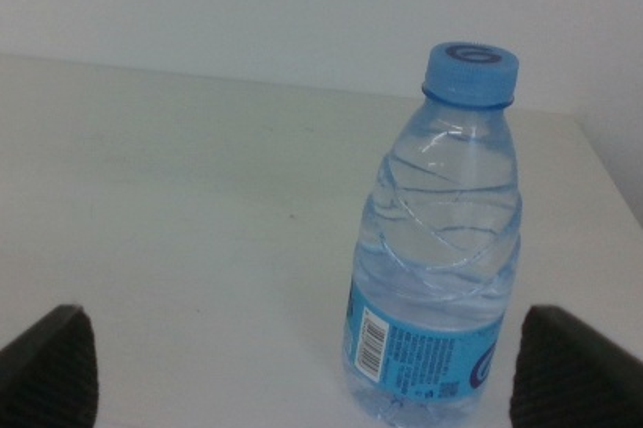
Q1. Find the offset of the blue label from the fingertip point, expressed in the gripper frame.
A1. 5.4 cm to the right, 9.7 cm down, 13.5 cm forward

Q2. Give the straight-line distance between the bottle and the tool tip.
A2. approx. 15.2 cm

